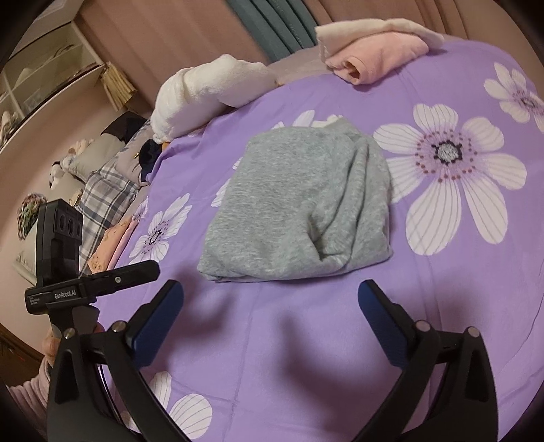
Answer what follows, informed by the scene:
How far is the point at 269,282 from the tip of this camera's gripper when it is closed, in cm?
8.2

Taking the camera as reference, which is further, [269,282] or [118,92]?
[118,92]

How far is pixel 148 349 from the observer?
64 mm

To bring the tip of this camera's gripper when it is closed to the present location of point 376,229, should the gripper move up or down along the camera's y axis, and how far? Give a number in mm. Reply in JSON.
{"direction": "up", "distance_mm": 31}

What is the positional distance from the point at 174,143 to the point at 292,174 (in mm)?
555

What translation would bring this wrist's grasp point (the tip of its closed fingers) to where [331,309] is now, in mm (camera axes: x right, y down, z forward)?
(47, 35, 27)

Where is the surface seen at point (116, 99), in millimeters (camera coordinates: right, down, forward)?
(-1301, -1022, 1136)

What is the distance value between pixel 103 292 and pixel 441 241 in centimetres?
28.0

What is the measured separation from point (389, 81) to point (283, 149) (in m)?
0.275

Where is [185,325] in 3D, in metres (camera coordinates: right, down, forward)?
(-0.110, 0.128, 0.222)

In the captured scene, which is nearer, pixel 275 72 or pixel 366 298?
pixel 366 298

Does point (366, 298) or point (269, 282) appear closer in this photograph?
point (366, 298)

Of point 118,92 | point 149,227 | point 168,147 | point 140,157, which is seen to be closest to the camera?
point 149,227

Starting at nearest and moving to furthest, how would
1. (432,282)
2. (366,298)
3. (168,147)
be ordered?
(366,298), (432,282), (168,147)

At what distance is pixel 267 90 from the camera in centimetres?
47.4

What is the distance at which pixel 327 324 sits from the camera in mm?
150

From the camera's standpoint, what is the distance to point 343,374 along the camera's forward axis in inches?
4.61

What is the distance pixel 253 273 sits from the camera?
17.8cm

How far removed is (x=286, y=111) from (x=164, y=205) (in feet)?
1.381

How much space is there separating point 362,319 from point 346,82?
42.9 centimetres

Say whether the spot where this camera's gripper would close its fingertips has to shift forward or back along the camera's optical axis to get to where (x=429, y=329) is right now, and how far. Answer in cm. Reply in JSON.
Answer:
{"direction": "back", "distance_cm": 7.0}

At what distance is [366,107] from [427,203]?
22.9cm

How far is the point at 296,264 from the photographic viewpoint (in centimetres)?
15.5

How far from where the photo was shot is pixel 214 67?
1.282ft

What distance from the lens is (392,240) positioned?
0.167 meters

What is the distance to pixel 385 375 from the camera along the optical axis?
102mm

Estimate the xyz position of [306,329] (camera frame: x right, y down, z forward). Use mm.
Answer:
(28, 90, 157)
